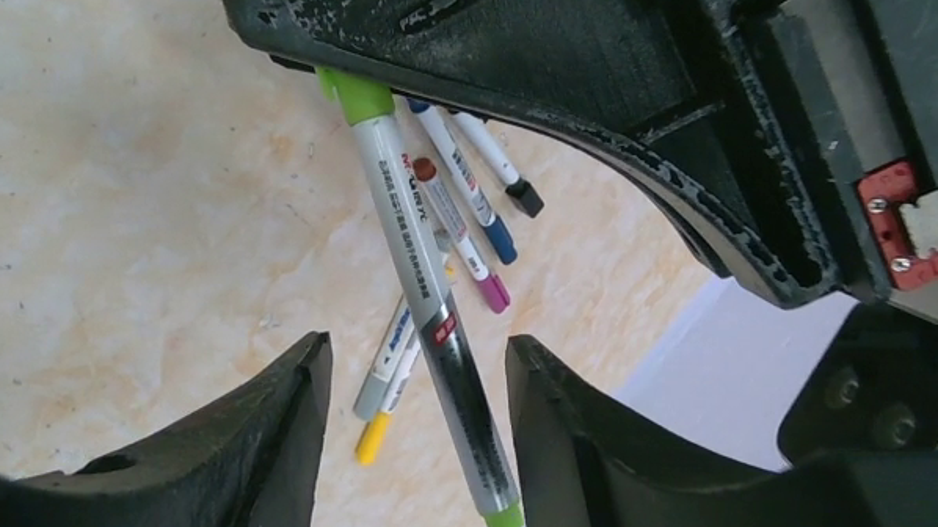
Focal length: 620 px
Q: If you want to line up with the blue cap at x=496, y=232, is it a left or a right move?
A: right
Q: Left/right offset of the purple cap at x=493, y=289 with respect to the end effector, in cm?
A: right by 4.0 cm
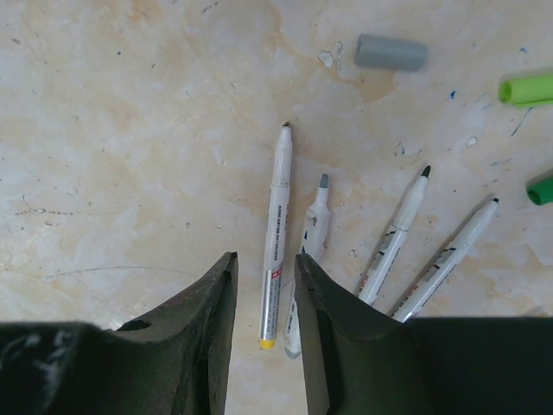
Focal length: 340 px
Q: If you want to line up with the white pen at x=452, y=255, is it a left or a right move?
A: right
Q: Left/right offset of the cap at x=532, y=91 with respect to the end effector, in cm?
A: right by 12.1 cm
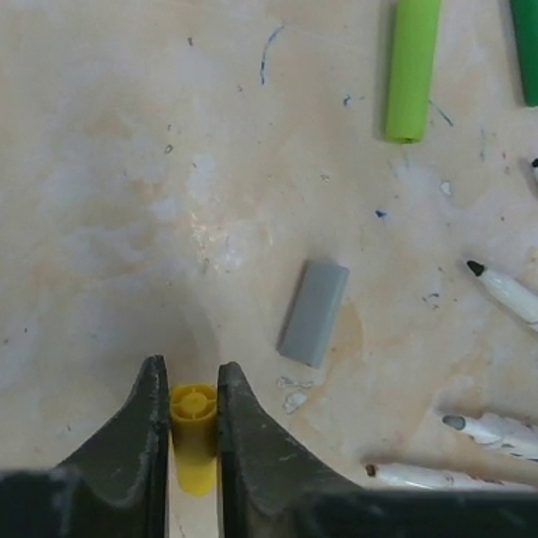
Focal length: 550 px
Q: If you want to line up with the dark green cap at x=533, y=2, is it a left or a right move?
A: right
